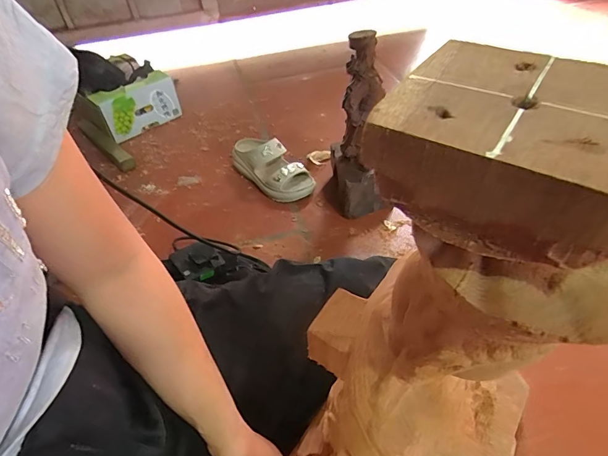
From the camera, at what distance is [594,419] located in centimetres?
52.1

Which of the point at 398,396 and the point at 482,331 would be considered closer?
the point at 482,331

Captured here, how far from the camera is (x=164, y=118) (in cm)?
118.5

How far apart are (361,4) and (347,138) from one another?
3.906 ft

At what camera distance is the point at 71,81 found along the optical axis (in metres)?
0.251

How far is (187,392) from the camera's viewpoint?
0.386 meters

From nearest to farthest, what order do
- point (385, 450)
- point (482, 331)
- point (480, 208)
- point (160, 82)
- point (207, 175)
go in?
point (480, 208) < point (482, 331) < point (385, 450) < point (207, 175) < point (160, 82)

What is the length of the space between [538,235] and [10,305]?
0.798 ft

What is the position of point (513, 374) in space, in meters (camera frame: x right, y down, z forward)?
(0.288, 0.202, 0.529)

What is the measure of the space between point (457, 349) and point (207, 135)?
108.3 cm

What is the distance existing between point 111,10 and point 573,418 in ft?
5.951

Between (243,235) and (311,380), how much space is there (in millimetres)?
453

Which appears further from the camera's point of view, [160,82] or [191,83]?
[191,83]

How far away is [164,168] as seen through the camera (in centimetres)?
103.4

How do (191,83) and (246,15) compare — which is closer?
(191,83)

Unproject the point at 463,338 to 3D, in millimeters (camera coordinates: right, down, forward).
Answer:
(62, 43, 150)

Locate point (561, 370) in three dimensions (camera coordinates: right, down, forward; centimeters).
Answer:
(37.7, 20.8, 56.1)

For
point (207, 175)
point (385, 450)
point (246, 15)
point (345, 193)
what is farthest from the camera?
point (246, 15)

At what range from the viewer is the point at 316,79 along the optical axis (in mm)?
1327

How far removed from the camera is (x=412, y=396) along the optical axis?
200 mm

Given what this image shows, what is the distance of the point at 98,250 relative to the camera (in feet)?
1.060

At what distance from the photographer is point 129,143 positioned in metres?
1.141

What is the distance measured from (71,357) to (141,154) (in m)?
0.888
